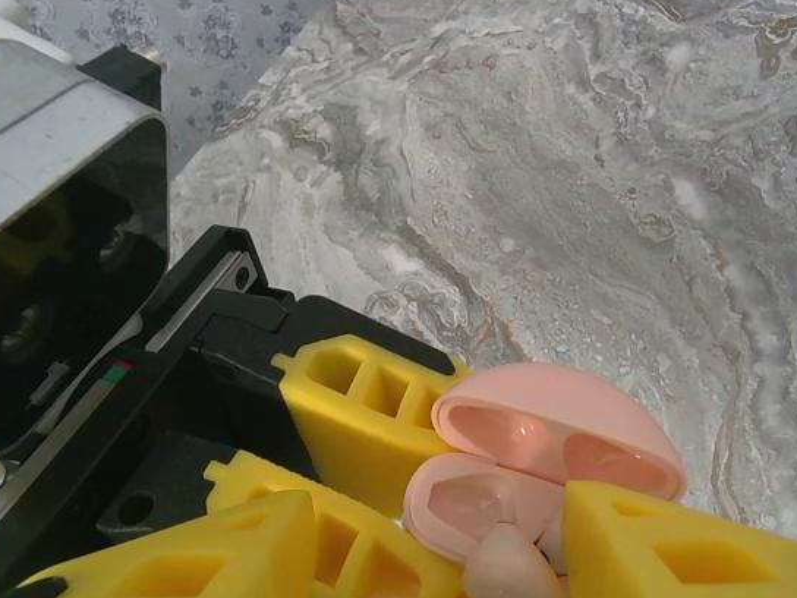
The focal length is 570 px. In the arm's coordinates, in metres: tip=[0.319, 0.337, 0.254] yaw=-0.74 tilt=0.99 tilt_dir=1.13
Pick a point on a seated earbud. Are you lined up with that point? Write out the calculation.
Seated earbud: at (512, 581)
Spot straight below the gripper: (467, 520)
Error right in the picture ≈ 0.009 m
Error up in the picture ≈ -0.011 m
Picture right, in the arm's axes = (cos(yaw), sin(yaw)) = (cos(-0.74), sin(-0.74)) = (0.738, -0.674)
Picture up, in the arm's axes = (-sin(yaw), cos(yaw)) = (0.674, 0.738)
Move = error right × picture right + error up × picture up = 0.009 × (0.738, -0.674) + (-0.011) × (0.674, 0.738) = (-0.001, -0.014) m
Target = tip + move = (0.319, 0.337) + (-0.001, -0.014) = (0.318, 0.323) m
Length of the move = √((-0.001)² + (-0.014)²) = 0.014 m
Lined up (within 0.02 m)? 0.014 < 0.02, so yes
